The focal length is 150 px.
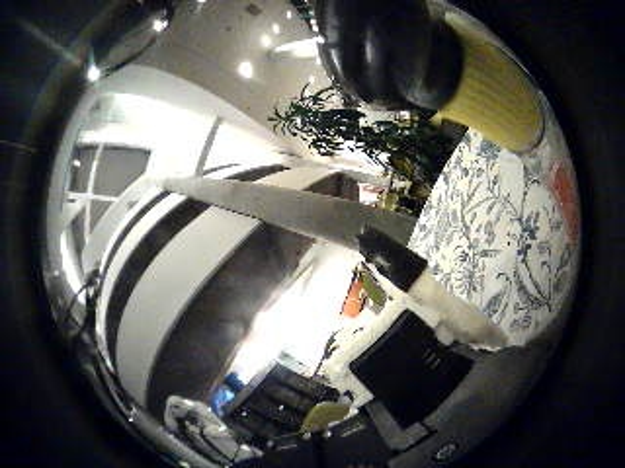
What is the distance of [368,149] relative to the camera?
1.648m

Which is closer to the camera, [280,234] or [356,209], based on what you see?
[356,209]

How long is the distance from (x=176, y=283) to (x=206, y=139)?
364.5 centimetres

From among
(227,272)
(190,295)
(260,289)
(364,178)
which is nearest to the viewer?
(190,295)

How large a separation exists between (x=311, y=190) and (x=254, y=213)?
1366mm

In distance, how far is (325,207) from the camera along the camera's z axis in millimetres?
1817

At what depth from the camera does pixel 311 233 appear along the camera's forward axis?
1.859m

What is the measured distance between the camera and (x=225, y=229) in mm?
2099

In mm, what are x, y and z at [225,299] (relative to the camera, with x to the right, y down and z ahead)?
(-1211, 999, 1859)

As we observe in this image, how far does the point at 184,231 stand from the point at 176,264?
28.20 inches

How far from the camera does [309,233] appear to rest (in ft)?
6.149

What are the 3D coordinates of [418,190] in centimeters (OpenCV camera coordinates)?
(181.1, -66.5, 209.8)

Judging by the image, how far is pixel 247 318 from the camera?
2.431 m

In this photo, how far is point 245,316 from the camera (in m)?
2.356

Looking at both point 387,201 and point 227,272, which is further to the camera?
point 387,201

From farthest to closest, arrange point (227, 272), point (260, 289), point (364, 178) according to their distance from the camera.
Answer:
point (364, 178) → point (260, 289) → point (227, 272)

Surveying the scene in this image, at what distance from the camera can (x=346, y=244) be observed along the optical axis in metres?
1.733

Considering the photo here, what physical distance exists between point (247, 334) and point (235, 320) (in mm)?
719

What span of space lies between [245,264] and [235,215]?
0.852 metres

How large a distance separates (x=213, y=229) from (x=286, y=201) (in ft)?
4.091

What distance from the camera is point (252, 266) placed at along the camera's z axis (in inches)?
86.99

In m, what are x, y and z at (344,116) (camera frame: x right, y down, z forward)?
(0.353, -1.157, 1.262)

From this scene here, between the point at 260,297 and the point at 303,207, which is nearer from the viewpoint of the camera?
the point at 303,207
